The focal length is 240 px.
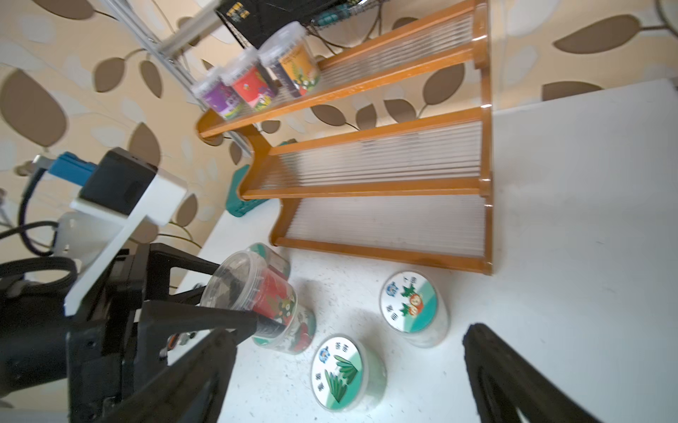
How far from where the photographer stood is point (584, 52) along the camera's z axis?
41.7 cm

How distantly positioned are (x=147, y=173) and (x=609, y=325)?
48.4cm

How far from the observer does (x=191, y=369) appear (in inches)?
3.06

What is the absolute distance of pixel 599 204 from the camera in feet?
1.15

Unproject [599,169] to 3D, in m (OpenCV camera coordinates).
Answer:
(0.406, -0.055, 0.375)

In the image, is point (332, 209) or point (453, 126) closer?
point (453, 126)

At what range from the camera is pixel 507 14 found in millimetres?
410

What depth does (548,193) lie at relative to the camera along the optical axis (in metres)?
0.39

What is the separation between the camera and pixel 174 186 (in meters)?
0.16

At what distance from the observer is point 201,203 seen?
844mm

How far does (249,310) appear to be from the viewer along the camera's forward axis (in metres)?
0.19

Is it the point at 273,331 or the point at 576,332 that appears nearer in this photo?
the point at 273,331

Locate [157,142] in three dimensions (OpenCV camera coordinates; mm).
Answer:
(-581, -188, 734)

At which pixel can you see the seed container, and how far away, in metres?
(253,289), 0.198 metres

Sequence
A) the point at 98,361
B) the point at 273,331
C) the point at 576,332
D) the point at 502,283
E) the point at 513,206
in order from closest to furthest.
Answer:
the point at 98,361 → the point at 273,331 → the point at 576,332 → the point at 502,283 → the point at 513,206

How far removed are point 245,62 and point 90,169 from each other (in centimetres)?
26.4

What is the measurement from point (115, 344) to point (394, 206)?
46.2cm

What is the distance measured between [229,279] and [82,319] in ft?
0.31
